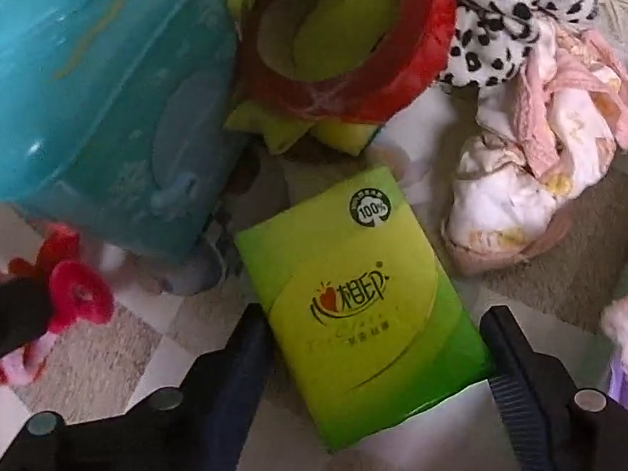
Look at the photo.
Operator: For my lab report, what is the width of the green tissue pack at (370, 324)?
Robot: 0.045 metres
